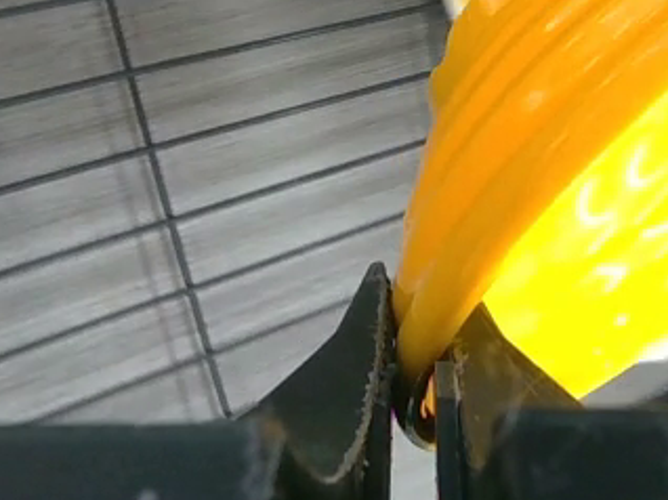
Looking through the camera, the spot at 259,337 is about 0.35m away.
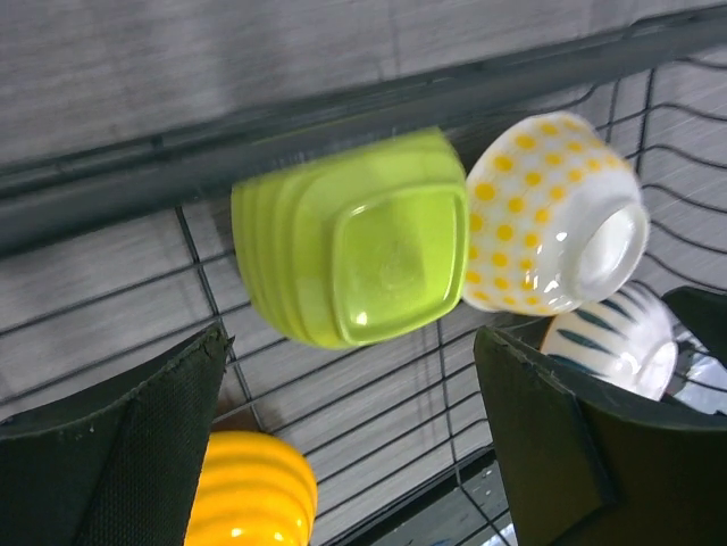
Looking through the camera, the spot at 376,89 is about 0.21m away.
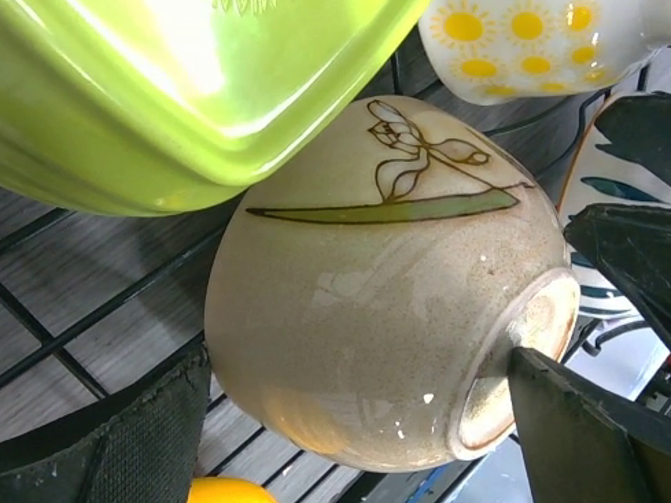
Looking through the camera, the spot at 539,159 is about 0.28m away.
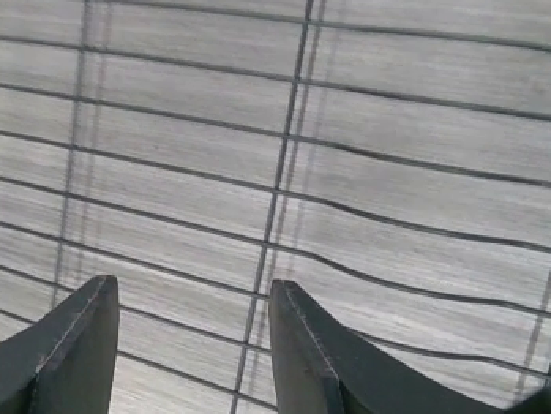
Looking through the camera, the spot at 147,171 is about 0.34m away.
